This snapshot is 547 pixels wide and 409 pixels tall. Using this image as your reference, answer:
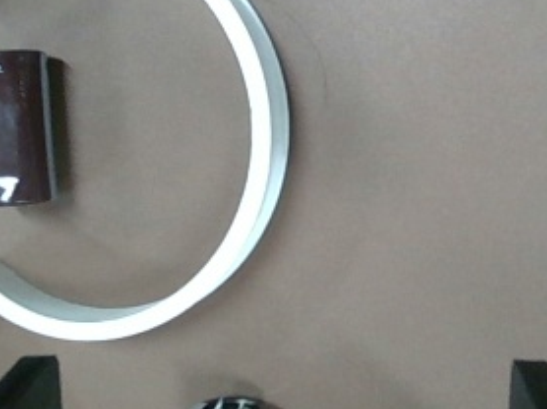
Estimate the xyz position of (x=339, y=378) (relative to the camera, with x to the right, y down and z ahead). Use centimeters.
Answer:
(2.6, 6.6, 30.2)

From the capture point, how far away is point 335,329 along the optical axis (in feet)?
0.983

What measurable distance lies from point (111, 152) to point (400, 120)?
121mm

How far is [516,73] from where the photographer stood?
266 millimetres

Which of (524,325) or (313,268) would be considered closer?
(524,325)

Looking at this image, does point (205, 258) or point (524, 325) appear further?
point (205, 258)

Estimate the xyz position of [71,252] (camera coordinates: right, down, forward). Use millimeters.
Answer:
(-84, 19, 331)

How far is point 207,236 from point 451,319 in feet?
0.329

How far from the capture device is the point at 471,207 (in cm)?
27.8

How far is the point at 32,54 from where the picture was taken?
306 millimetres

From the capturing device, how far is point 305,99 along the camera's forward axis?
29.1 cm

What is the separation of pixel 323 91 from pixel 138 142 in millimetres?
80

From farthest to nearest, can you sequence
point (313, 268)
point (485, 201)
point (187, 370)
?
1. point (187, 370)
2. point (313, 268)
3. point (485, 201)

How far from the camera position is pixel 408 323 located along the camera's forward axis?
0.291 m

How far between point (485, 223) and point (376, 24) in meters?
0.084

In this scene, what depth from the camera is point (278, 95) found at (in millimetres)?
284

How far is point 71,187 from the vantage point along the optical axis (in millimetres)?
327

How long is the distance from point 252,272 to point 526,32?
0.139m

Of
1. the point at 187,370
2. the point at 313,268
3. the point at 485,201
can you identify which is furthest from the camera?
the point at 187,370

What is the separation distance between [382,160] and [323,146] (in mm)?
23

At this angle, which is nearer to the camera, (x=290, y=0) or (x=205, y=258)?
(x=290, y=0)

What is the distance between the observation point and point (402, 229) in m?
0.286

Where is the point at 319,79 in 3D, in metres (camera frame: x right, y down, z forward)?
(0.018, -0.048, 0.288)
